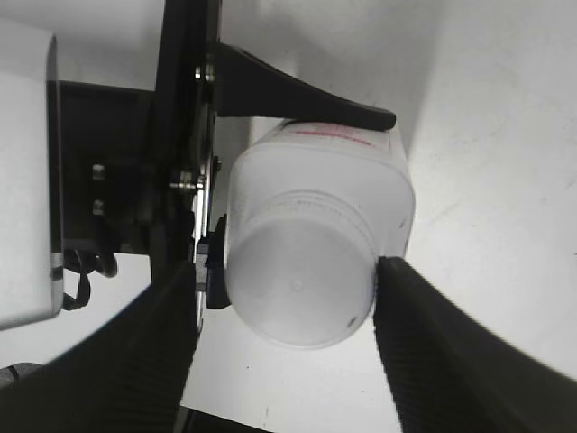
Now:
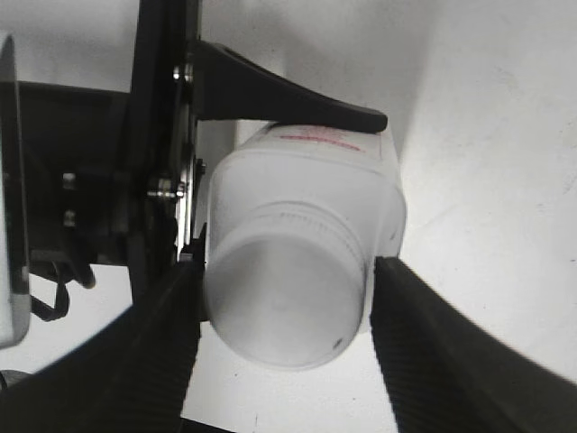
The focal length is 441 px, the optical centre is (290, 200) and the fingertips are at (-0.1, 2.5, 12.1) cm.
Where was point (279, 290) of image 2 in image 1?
[297, 271]
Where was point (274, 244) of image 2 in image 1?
[292, 228]
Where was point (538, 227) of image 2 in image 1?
[540, 222]
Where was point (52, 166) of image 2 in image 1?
[83, 158]
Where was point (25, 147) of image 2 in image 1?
[62, 140]
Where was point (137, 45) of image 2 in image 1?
[162, 47]
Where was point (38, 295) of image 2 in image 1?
[65, 282]
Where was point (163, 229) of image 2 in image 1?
[182, 221]
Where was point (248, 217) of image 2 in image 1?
[267, 205]
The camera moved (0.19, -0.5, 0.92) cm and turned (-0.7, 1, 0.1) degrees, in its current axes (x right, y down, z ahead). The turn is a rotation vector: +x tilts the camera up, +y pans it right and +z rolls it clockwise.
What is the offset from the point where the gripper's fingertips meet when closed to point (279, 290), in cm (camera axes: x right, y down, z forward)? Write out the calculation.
Match in image 1: (297, 271)
Lens distortion: small
Corrected for the turn = (297, 271) rotated by (0.7, -1, -0.1) degrees = (289, 265)
Shift in y = 265 - 290 = -25 px
Pixels from centre = 265 - 200 = 65 px
Depth = (focal length * move down - pixels from centre * move ahead) / shift = (441 * (-0.5) - 65 * 0.92) / (-25) = (-220.5 - 59.8) / (-25) = -280.3 / (-25) = 11.2 cm
Right of the camera = (x - centre x) * depth / focal length = (279 - 290) * 11.2 / 441 = -0.3 cm
Down from the camera = (y - centre y) * depth / focal length = (290 - 200) * 11.2 / 441 = 2.3 cm
Offset = (right, down, depth) - fingertips = (-0.3, 2.3, 11.2) - (-0.1, 2.5, 12.1) = (-0.2, -0.2, -0.9) cm
Would the fingertips close on that exact spot? yes
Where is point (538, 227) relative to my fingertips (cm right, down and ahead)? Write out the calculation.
Match in image 1: (540, 222)
Lens distortion: small
Corrected for the turn = (540, 222) rotated by (0.7, -1, -0.1) degrees = (530, 216)
Shift in y = 216 - 227 = -11 px
Pixels from centre = 216 - 200 = 16 px
Depth = (focal length * move down - pixels from centre * move ahead) / shift = (441 * (-0.5) - 16 * 0.92) / (-11) = (-220.5 - 14.72) / (-11) = -235.22 / (-11) = 21.4 cm
Right of the camera = (x - centre x) * depth / focal length = (538 - 290) * 21.4 / 441 = 12.0 cm
Down from the camera = (y - centre y) * depth / focal length = (227 - 200) * 21.4 / 441 = 1.3 cm
Offset = (right, down, depth) - fingertips = (12.0, 1.3, 21.4) - (-0.1, 2.5, 12.1) = (12.1, -1.2, 9.3) cm
Would the fingertips close on that exact spot? no
